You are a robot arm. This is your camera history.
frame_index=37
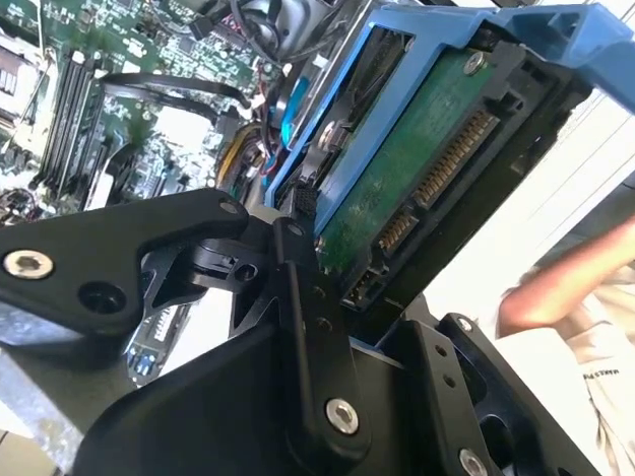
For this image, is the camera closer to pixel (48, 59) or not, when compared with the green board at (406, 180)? no
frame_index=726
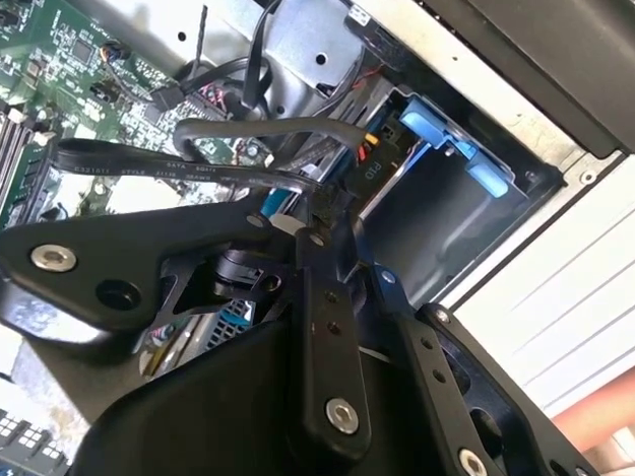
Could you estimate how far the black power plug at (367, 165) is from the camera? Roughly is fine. around 15cm
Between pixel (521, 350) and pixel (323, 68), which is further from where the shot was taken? pixel (521, 350)
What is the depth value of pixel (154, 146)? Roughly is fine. around 29cm
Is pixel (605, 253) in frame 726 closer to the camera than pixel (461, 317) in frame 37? no
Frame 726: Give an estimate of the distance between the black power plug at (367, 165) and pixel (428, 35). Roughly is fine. around 5cm
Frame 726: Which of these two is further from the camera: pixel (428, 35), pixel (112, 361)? pixel (428, 35)
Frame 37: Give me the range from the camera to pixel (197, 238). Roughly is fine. around 9cm
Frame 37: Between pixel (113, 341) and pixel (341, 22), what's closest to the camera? pixel (113, 341)
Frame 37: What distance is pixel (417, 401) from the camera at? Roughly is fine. around 8cm
